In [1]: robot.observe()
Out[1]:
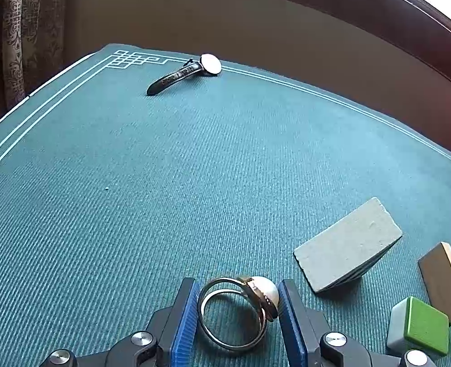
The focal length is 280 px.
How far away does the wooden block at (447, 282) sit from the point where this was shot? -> 13.8cm
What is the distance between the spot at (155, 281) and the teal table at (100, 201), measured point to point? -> 6.3cm
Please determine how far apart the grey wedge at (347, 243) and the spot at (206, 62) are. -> 27.8cm
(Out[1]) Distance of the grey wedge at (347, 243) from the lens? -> 14.0cm
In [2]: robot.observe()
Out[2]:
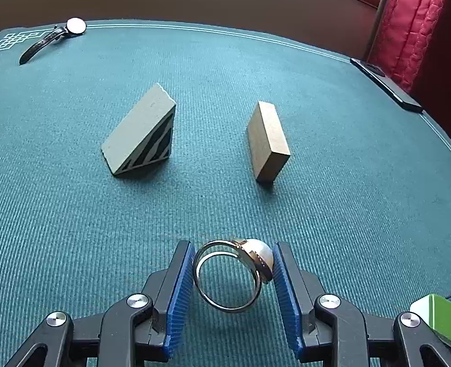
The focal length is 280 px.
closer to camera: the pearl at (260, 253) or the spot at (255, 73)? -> The pearl at (260, 253)
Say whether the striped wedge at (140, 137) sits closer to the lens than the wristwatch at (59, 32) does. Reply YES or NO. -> YES
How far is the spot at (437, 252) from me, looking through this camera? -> 17.8cm
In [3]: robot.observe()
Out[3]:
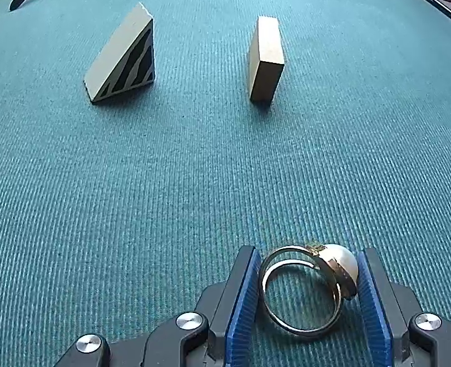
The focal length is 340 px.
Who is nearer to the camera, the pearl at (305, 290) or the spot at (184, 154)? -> The pearl at (305, 290)
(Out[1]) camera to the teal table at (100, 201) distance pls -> 15.6cm
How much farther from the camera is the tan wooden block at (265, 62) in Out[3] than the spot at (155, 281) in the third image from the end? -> 4.9cm
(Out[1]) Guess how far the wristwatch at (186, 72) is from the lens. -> 28.6cm
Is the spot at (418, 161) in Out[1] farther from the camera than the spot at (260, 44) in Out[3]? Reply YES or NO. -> YES
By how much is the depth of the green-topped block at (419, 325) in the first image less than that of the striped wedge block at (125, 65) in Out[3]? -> 7.1cm
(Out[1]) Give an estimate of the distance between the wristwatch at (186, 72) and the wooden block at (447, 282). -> 30.8cm
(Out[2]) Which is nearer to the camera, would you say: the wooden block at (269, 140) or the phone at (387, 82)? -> The wooden block
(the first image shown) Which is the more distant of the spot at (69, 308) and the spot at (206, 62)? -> The spot at (206, 62)
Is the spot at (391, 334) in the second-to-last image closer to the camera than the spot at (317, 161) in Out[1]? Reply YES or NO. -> YES
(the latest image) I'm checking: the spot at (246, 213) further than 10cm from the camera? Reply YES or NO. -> YES
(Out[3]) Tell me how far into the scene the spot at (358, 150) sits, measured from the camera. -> 17.5cm
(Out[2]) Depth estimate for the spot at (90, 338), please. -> 6.6cm
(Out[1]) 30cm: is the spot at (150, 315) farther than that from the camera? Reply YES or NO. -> NO
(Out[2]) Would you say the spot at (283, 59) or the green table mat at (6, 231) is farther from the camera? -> The spot at (283, 59)
